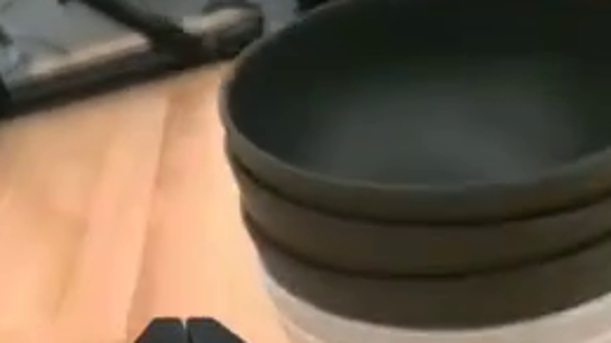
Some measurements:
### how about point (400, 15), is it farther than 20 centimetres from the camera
Yep

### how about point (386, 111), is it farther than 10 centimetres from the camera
Yep

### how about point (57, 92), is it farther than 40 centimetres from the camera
Yep

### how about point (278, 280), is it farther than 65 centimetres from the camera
Nope

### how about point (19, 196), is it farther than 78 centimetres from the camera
Nope

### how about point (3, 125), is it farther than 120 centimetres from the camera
Nope

